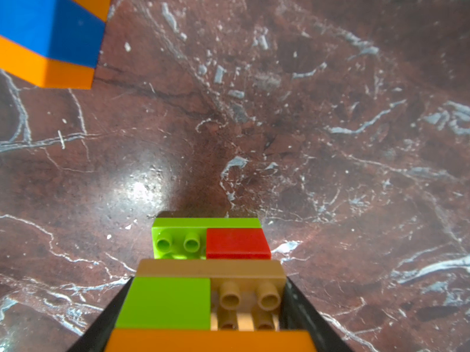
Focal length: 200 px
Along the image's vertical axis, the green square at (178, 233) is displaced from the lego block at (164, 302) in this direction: up.
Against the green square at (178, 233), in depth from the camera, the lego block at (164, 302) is closer.
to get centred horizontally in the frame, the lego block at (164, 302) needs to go right.
